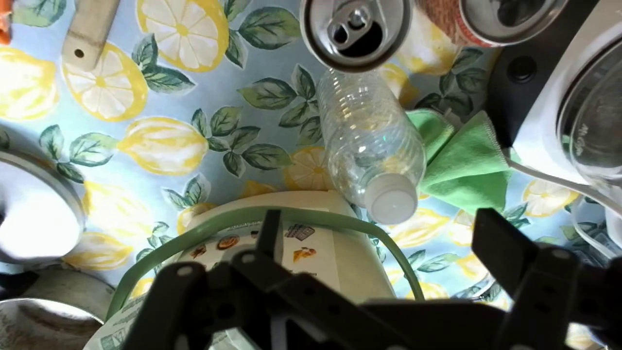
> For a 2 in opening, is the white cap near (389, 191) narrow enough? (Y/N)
Y
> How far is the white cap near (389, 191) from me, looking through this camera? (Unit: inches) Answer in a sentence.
The white cap near (389, 191) is at a depth of 7.4 in.
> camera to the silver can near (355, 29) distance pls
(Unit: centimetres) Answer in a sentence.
The silver can near (355, 29) sits 17.7 cm from the camera.
